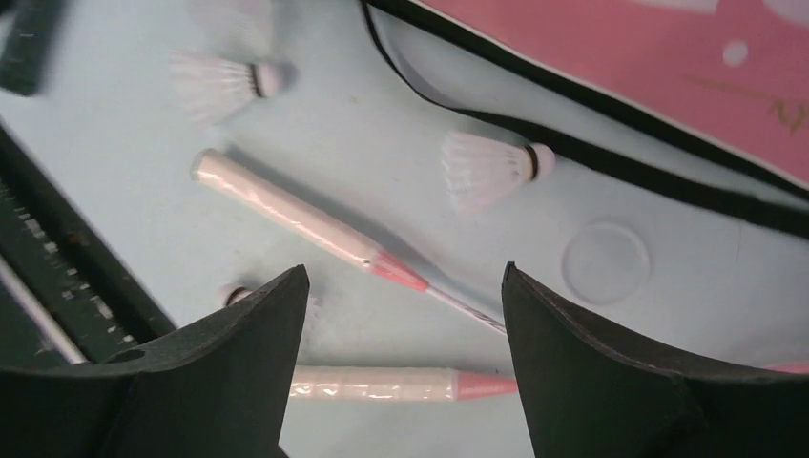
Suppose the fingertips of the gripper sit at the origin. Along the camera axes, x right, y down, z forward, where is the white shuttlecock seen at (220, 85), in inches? -5.9, -5.3, 7.2
